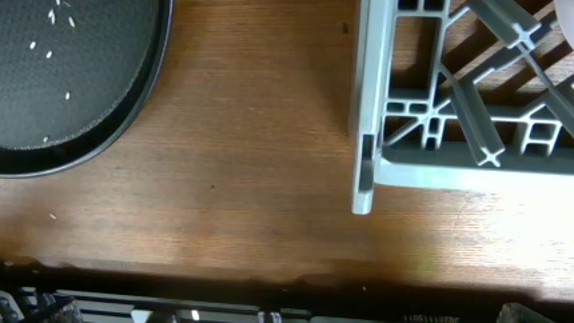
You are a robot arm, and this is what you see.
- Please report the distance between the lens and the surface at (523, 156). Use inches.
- 10.5 inches
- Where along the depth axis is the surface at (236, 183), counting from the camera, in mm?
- 342 millimetres
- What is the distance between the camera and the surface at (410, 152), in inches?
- 10.9 inches
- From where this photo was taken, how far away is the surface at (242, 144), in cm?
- 32.2 centimetres
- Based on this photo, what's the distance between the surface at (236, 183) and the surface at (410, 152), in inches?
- 5.4 inches
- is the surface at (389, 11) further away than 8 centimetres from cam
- Yes
